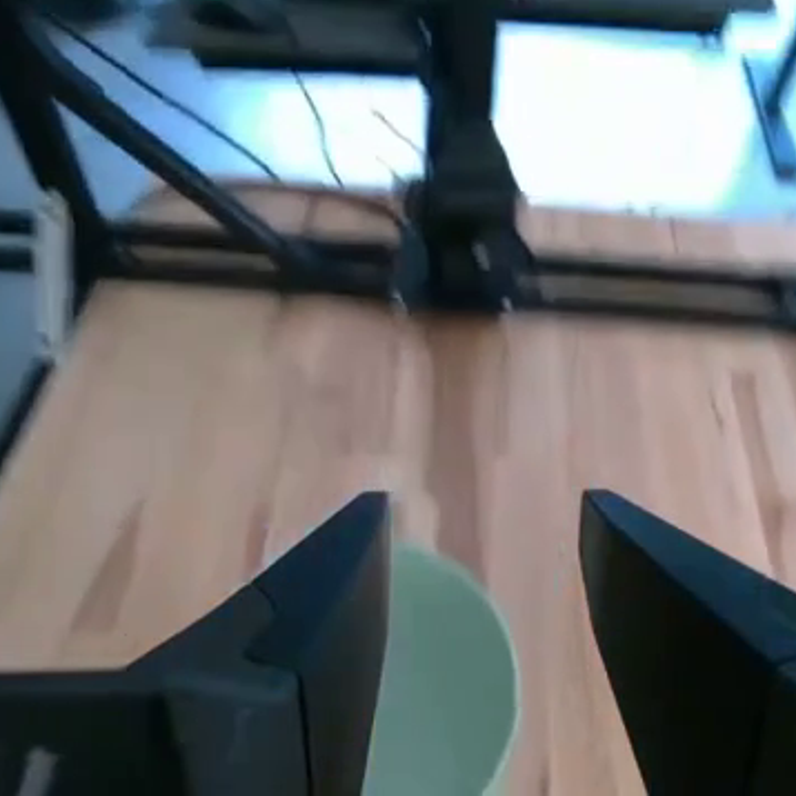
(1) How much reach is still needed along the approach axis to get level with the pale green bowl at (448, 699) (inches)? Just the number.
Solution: 7.8
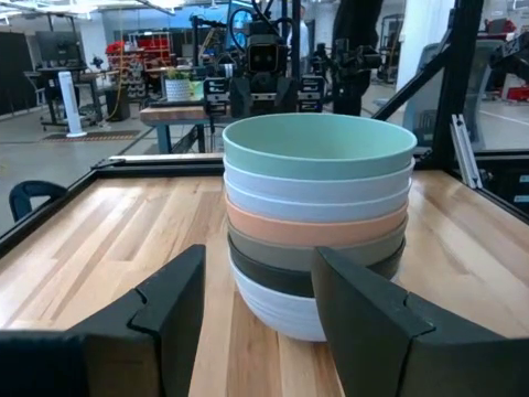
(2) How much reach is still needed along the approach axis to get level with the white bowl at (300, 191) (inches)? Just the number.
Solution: 4.9
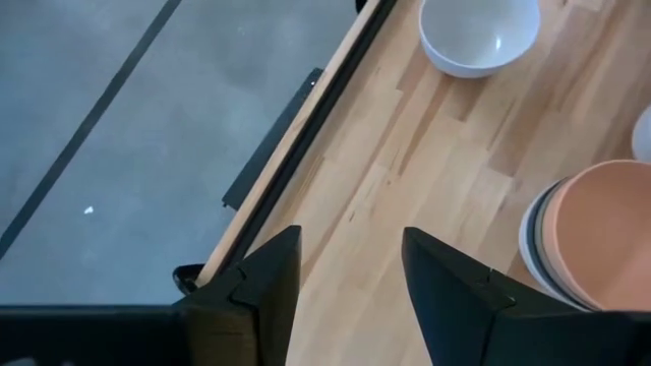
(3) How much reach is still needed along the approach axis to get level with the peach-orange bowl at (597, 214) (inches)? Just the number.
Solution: 7.5
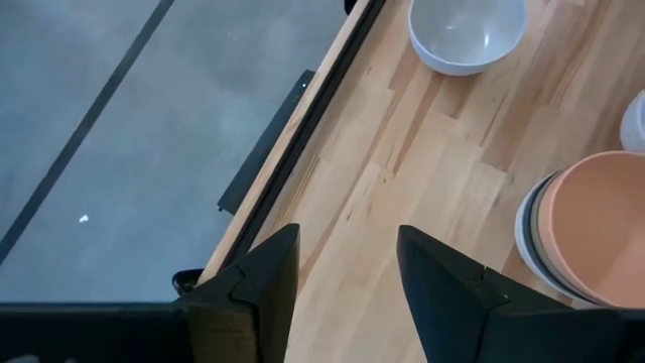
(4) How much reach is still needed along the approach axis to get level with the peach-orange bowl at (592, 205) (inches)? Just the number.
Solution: 7.8
